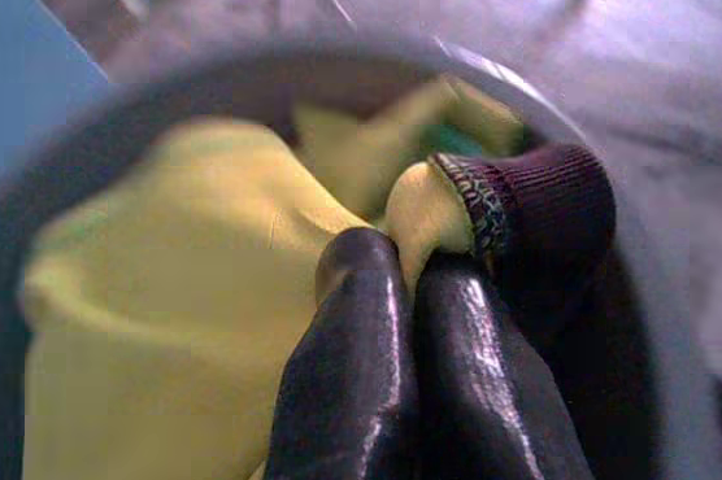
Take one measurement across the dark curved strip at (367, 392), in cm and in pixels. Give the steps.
Physical span ≈ 1.7 cm
Endpoints: (283, 378), (416, 401)
Apparent span = √((416 − 283)² + (401 − 378)²) = 135 px
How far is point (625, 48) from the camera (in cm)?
93.8
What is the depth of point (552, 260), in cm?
8.7
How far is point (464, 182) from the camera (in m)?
0.079
